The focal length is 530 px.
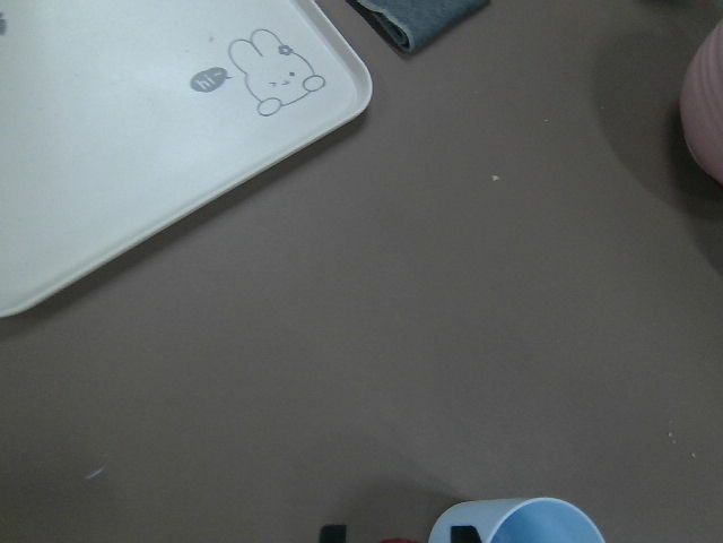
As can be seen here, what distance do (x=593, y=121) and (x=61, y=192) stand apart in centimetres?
42.8

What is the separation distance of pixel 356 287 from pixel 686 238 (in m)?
0.31

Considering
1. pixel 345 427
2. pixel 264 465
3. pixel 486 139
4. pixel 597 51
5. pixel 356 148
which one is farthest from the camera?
pixel 597 51

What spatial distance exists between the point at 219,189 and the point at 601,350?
303mm

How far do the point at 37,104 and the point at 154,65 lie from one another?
0.254 ft

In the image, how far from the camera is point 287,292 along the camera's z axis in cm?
34.0

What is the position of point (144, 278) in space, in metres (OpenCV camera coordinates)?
(-0.131, 0.003, 0.316)

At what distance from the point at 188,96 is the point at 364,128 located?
126mm

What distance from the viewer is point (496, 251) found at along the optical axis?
1.307ft

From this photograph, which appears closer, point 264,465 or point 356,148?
point 264,465

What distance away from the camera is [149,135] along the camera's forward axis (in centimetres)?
34.2

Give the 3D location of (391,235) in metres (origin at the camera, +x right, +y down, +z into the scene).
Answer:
(0.021, -0.028, 0.375)

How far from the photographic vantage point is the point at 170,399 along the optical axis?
0.30m

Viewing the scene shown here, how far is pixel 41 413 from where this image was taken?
0.28 m

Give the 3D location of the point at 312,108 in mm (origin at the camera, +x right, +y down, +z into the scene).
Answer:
(-36, -122, 385)

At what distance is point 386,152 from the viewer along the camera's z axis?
39.6cm

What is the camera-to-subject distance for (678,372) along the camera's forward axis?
41.6 cm

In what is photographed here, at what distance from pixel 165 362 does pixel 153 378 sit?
11 millimetres

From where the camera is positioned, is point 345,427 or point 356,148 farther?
point 356,148

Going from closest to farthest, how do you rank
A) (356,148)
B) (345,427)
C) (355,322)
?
(345,427) < (355,322) < (356,148)

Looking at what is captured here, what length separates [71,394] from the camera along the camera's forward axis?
28.7 centimetres

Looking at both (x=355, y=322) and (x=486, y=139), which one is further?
(x=486, y=139)

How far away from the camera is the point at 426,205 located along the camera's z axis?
0.39m
